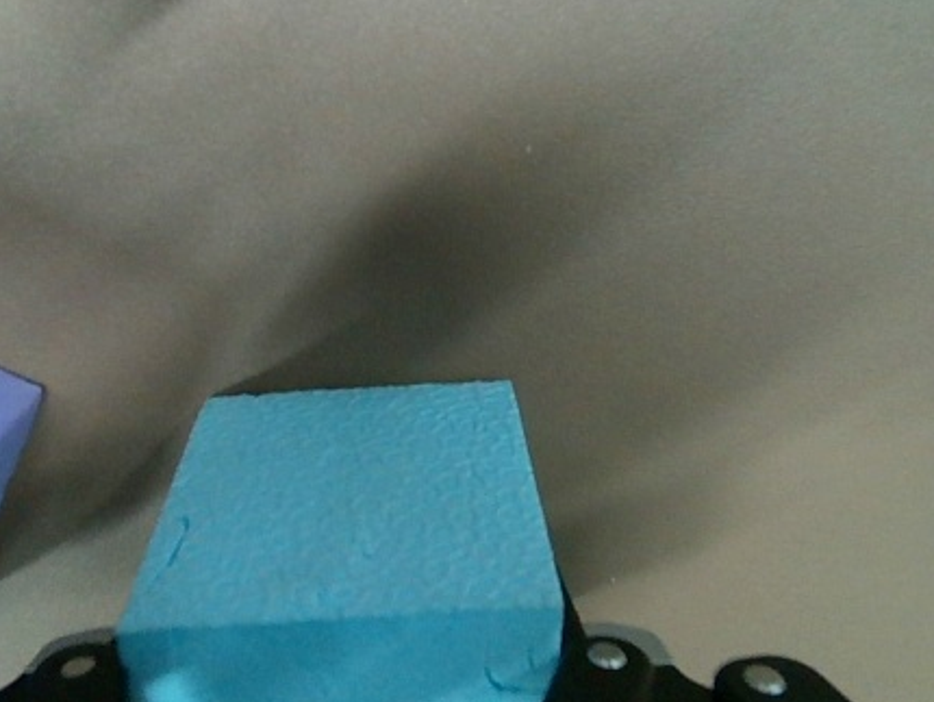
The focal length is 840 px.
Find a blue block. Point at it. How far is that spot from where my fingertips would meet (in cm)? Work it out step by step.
Where the fingertips would meet: at (364, 574), depth ~ 16.4 cm
Blue block: at (344, 613), depth ~ 10.8 cm
Ahead = object depth - fingertip depth = 10.8 - 16.4 = -5.6 cm
Right of the fingertips ~ 0.1 cm
Down from the fingertips ~ -1.5 cm
Distance = sqrt(ahead**2 + right**2 + down**2) = sqrt((-5.6)**2 + 0.1**2 + (-1.5)**2) = 5.8 cm
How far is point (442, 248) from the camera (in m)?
0.148
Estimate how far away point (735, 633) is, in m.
0.182
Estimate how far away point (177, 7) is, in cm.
13.2
